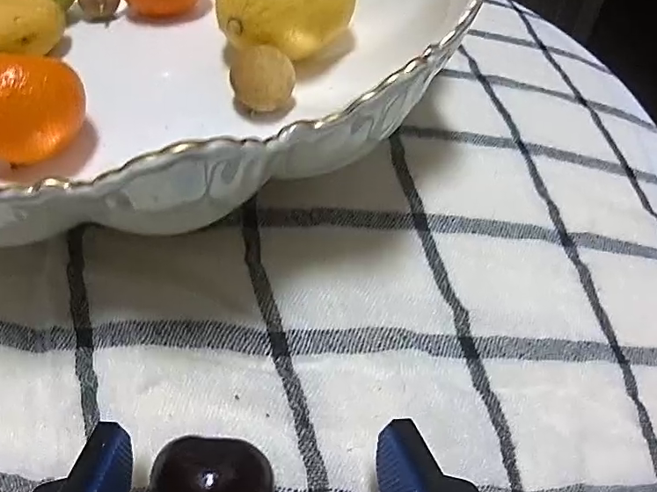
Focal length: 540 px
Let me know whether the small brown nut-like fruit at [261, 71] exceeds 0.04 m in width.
no
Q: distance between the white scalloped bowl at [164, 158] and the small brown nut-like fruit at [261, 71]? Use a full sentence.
The white scalloped bowl at [164, 158] and the small brown nut-like fruit at [261, 71] are 10.5 cm apart.
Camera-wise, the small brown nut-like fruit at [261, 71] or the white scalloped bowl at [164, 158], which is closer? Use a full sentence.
Comparing the small brown nut-like fruit at [261, 71] with the white scalloped bowl at [164, 158], the nearer to the camera is the white scalloped bowl.
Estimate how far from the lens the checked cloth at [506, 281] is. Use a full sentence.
The range from the camera to the checked cloth at [506, 281] is 17.5 cm.
